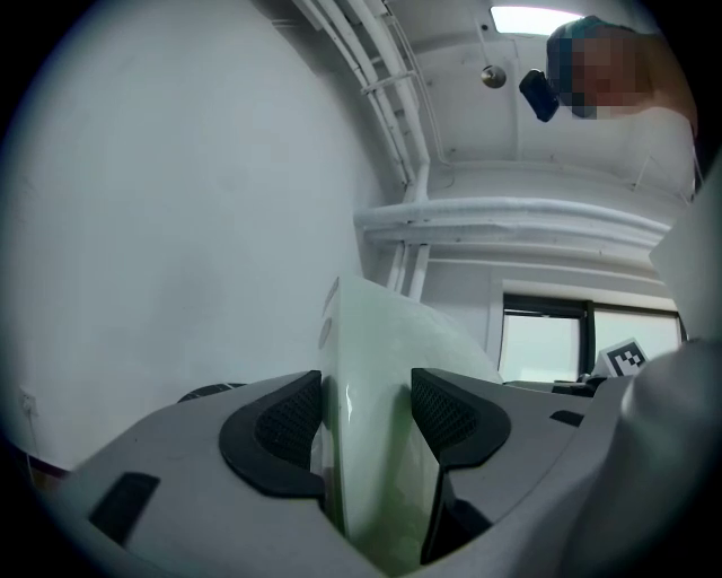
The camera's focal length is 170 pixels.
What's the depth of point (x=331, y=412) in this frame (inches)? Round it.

Roughly 3 in from the viewpoint.

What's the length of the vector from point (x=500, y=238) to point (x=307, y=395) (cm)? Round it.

Close to 132 cm.

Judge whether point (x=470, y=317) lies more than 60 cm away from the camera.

yep

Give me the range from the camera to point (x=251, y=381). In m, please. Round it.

Looks like 0.69 m.

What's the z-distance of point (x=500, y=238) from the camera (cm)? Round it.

It's 92 cm away.

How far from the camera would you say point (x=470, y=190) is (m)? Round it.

1.28 m or so.

